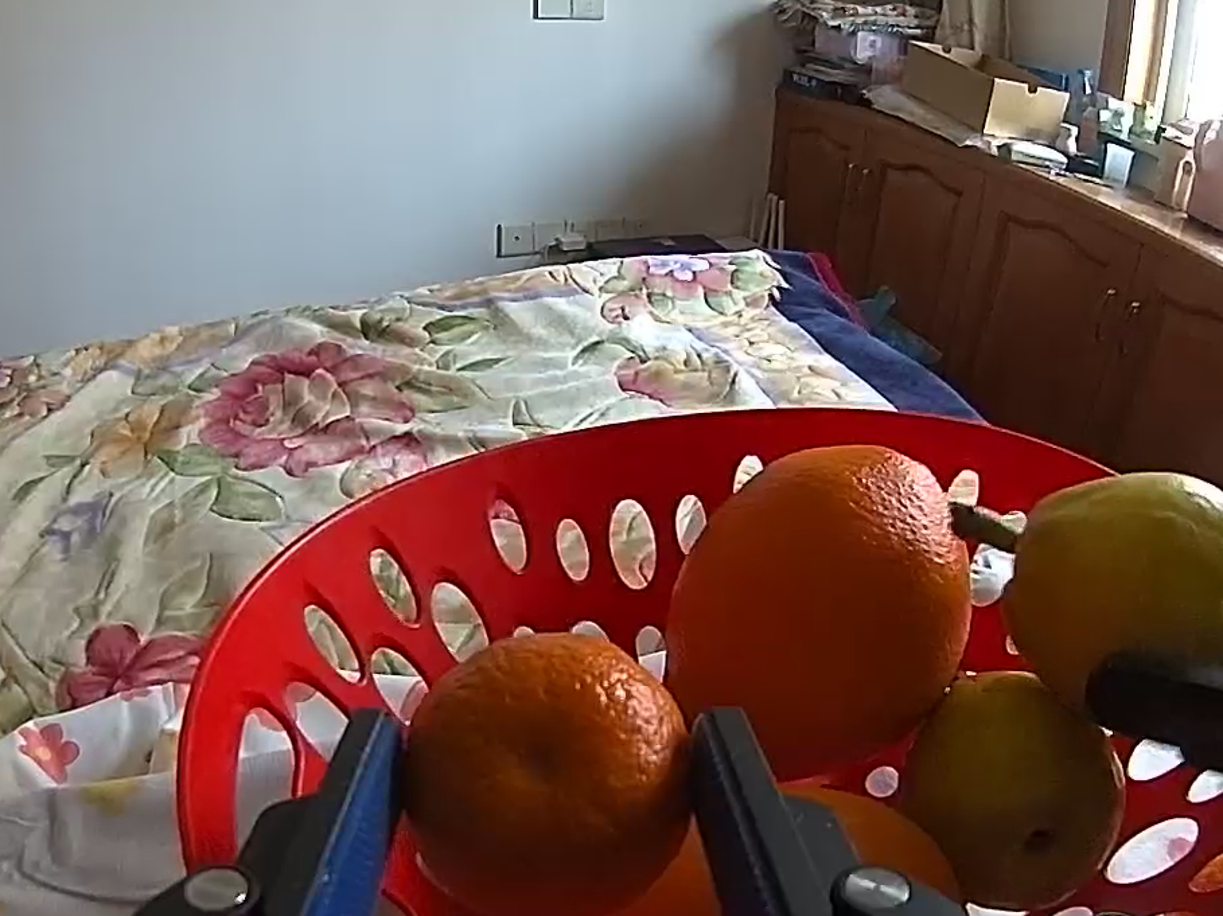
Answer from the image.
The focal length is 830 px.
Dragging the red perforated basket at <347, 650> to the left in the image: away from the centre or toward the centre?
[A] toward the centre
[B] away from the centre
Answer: B
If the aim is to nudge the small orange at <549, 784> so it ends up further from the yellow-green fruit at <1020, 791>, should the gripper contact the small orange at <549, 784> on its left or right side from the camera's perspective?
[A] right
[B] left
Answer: A
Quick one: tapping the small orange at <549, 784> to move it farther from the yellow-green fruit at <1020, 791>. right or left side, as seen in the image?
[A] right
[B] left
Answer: A
